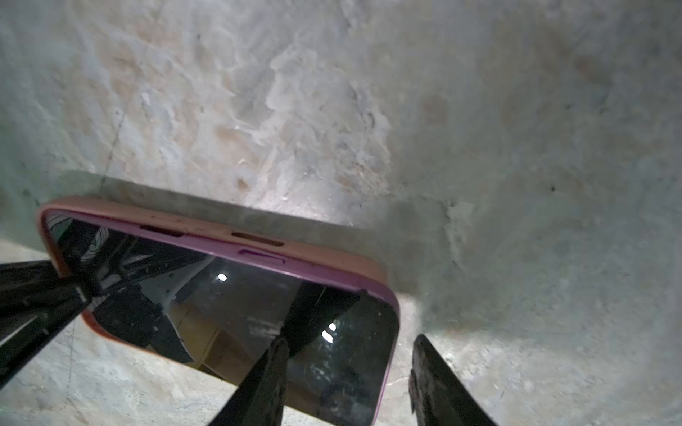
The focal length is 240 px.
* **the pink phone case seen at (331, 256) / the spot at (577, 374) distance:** 10 centimetres
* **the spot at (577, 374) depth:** 9 centimetres
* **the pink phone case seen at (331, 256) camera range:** 9 centimetres
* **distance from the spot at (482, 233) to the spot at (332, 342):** 6 centimetres
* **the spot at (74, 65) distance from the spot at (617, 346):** 22 centimetres
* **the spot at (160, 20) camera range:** 8 centimetres
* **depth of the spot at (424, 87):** 7 centimetres
